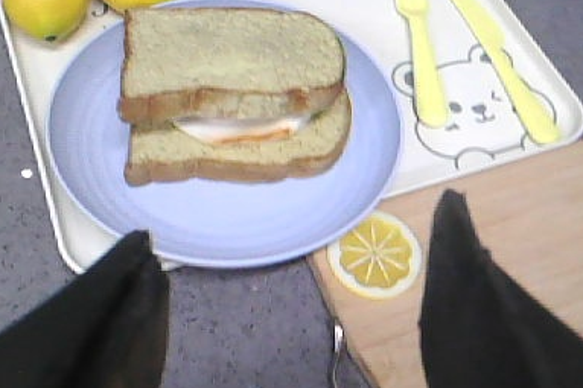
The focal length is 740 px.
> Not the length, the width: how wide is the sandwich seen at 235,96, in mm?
That'd be about 138 mm.
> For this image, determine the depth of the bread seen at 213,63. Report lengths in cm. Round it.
The bread seen at 213,63 sits about 46 cm away.
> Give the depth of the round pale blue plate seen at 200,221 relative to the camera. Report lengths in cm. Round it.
Somewhere near 46 cm.
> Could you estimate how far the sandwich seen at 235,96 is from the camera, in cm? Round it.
About 44 cm from the camera.
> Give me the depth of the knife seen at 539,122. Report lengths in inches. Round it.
The depth is 21 in.
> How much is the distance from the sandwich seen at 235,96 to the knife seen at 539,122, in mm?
Just about 235 mm.
